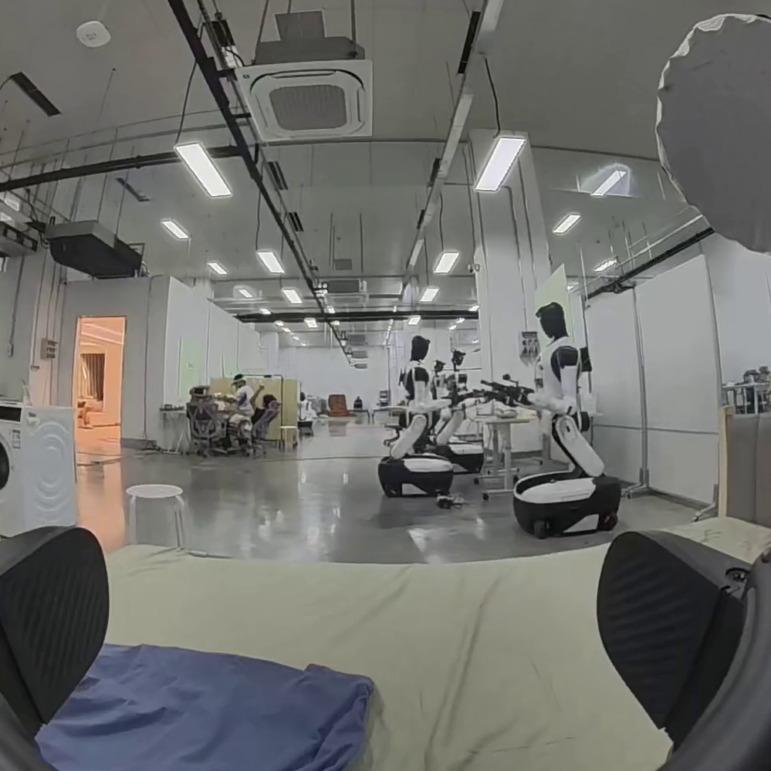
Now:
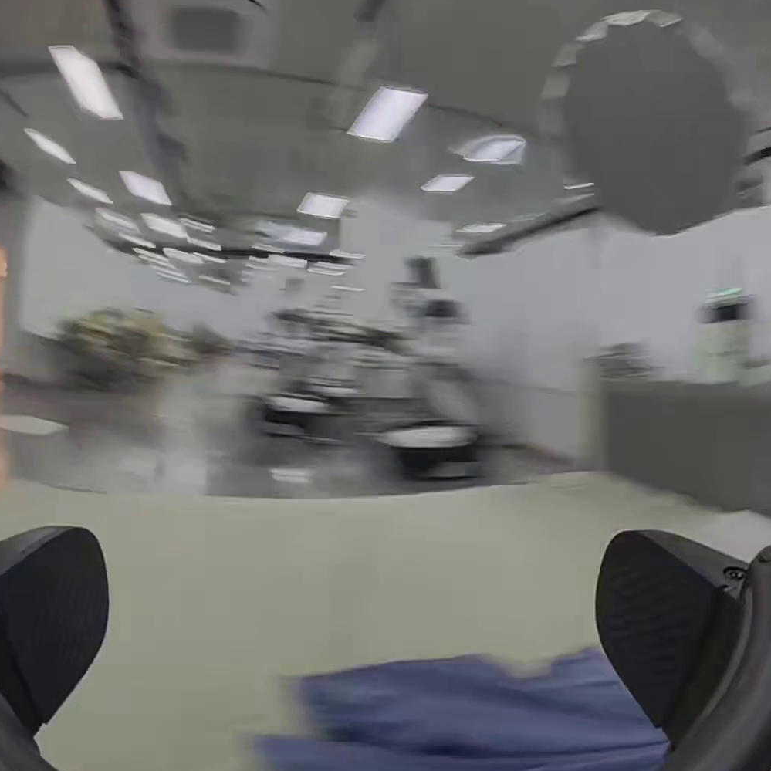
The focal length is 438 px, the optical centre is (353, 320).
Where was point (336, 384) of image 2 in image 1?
[461, 441]
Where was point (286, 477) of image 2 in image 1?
[413, 539]
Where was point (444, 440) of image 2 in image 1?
[571, 493]
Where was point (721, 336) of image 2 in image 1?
out of view
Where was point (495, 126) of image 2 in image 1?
[602, 158]
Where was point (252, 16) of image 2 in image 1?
[351, 87]
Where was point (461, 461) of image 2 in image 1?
[592, 515]
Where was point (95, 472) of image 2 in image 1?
[226, 535]
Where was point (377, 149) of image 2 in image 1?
[488, 198]
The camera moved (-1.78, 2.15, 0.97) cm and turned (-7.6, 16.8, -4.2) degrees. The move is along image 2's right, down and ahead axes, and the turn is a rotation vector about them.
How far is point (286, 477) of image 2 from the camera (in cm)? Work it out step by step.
Same point in image 1: (413, 539)
Lens distortion: too large to triangulate
Estimated depth ≈ 296.7 cm
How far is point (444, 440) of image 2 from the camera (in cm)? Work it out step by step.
Same point in image 1: (571, 493)
Lens distortion: too large to triangulate
Estimated depth ≈ 283.2 cm
